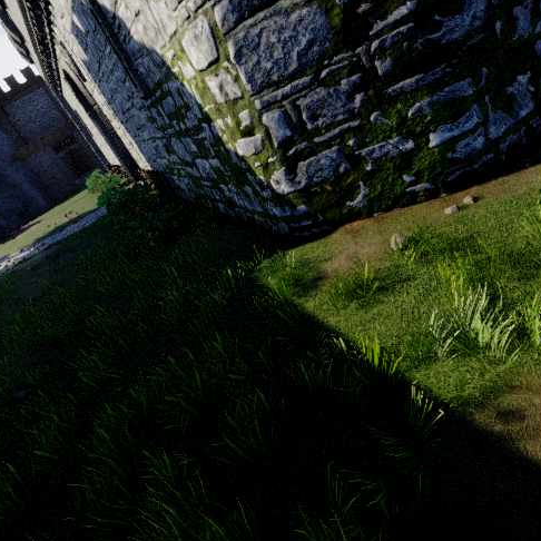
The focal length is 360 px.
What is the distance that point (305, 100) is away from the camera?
213 inches

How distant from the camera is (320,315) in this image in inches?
186

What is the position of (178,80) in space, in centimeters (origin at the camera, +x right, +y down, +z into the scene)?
(-175, -356, 693)

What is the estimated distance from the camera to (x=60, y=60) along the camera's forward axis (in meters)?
18.4

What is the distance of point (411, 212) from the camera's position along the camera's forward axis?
19.1 feet

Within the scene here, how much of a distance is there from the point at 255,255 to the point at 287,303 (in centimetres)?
199

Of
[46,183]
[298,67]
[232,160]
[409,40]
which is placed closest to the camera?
[409,40]

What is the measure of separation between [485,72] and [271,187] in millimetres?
3402

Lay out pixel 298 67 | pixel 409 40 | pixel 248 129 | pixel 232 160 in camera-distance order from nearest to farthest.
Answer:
1. pixel 409 40
2. pixel 298 67
3. pixel 248 129
4. pixel 232 160

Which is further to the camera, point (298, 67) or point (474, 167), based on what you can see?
point (474, 167)

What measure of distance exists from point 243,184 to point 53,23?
12448mm

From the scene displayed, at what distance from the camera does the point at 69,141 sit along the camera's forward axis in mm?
41034

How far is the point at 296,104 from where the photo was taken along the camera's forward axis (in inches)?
215

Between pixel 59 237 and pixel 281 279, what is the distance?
18.7 metres

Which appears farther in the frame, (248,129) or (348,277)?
(248,129)

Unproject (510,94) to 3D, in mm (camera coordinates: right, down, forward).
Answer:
(3452, -2525, 5529)

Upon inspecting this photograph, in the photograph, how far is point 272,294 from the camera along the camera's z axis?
5264 millimetres

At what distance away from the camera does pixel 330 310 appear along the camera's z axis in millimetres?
4732

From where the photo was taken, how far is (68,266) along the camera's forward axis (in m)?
12.9

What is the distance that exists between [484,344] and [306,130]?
3920mm

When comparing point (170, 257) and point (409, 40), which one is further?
point (170, 257)

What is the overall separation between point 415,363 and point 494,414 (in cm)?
76

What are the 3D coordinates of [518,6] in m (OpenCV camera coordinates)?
(3.24, -3.45, 5.13)
